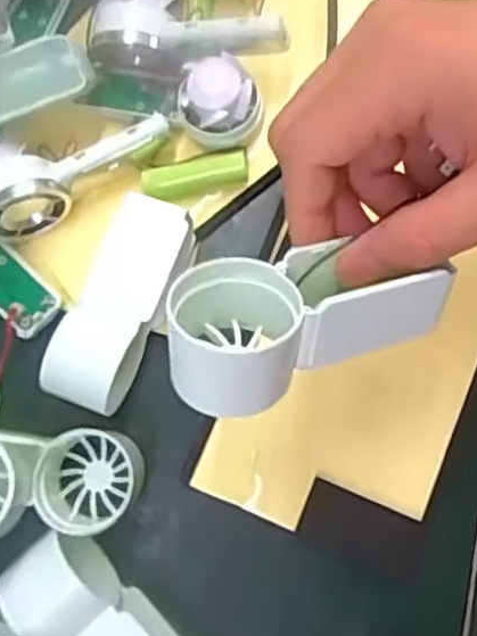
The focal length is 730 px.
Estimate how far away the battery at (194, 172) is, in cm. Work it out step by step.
Opposite edges: (141, 190), (248, 164)
Actual size ≈ 5.2 cm
Size in the image = √((248 − 141)² + (190 − 164)²) = 110 px
Depth = focal length × actual size ÷ size in the image = 730 × 5.2 ÷ 110 = 34.5 cm
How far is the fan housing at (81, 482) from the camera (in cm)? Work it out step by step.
Opposite edges: (32, 482), (143, 482)
Actual size ≈ 4.7 cm
Size in the image = 143 − 32 = 111 px
Depth = focal length × actual size ÷ size in the image = 730 × 4.7 ÷ 111 = 30.9 cm
